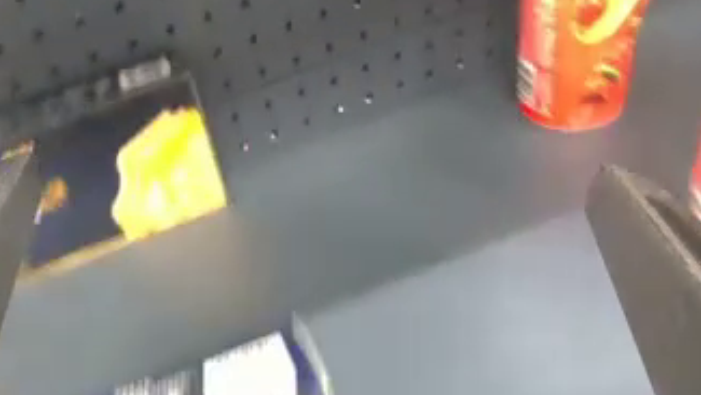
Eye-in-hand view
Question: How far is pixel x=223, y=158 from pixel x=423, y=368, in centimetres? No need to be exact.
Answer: roughly 22 centimetres

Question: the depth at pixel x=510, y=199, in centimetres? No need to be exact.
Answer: roughly 47 centimetres

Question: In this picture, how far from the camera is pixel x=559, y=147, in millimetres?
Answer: roughly 497 millimetres

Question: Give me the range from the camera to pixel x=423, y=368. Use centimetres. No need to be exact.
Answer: roughly 38 centimetres

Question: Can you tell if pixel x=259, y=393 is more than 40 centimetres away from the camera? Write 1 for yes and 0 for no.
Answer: 0

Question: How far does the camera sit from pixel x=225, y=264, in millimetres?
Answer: roughly 446 millimetres

